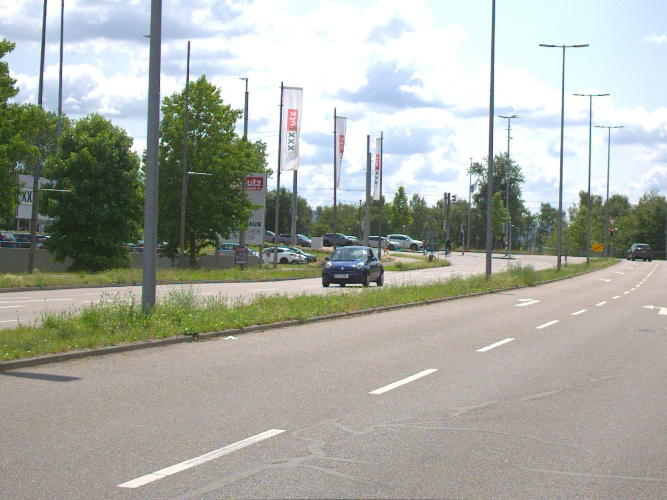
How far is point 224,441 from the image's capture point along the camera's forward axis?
1058 cm

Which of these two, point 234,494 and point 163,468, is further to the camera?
point 163,468

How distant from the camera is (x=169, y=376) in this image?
1494 centimetres

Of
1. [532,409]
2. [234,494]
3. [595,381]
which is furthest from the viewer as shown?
[595,381]

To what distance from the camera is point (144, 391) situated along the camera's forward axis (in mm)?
13342

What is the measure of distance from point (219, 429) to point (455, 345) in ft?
32.5

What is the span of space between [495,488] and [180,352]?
8707 mm

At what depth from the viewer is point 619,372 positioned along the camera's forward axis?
58.5 feet

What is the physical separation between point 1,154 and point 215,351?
33.2m

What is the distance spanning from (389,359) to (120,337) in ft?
11.0

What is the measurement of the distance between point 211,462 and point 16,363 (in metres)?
5.29

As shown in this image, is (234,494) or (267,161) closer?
(234,494)

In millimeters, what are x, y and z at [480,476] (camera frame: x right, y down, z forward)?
(1000, 1536, 9756)

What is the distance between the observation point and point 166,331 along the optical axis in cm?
1847

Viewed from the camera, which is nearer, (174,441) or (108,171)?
(174,441)

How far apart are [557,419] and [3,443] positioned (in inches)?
207

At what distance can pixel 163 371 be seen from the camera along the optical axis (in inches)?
605

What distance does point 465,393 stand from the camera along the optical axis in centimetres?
1479

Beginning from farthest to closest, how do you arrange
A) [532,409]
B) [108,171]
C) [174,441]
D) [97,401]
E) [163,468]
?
1. [108,171]
2. [532,409]
3. [97,401]
4. [174,441]
5. [163,468]

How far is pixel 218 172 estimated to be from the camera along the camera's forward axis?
72477 mm

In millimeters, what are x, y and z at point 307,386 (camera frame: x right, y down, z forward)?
(-272, 1388, 14597)

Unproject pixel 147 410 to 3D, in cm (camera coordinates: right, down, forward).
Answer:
(-159, 137, 1222)

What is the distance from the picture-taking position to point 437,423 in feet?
40.6
